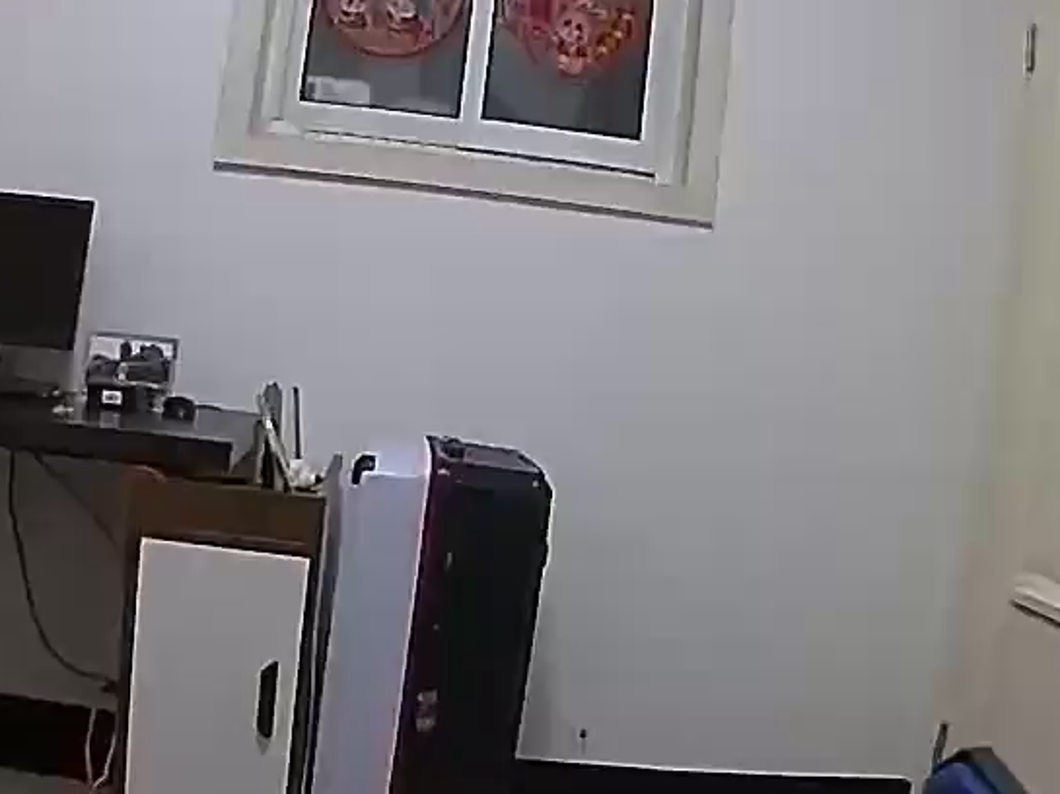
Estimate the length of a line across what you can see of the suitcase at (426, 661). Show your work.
True span ≈ 32.6 cm
Endpoints: (323, 654), (527, 669)
Apparent span = √((527 − 323)² + (669 − 654)²) = 205 px
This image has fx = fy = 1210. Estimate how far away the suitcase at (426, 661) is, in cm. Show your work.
Depth = focal length × true span / apparent span = 1210 × 32.6 / 205 = 192.4 cm
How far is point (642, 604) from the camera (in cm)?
245.2
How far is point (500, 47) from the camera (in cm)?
246.5
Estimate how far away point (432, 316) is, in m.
2.397
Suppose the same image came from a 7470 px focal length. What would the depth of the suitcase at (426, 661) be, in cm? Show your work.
Depth = focal length × true span / apparent span = 7470 × 32.6 / 205 = 1187.9 cm
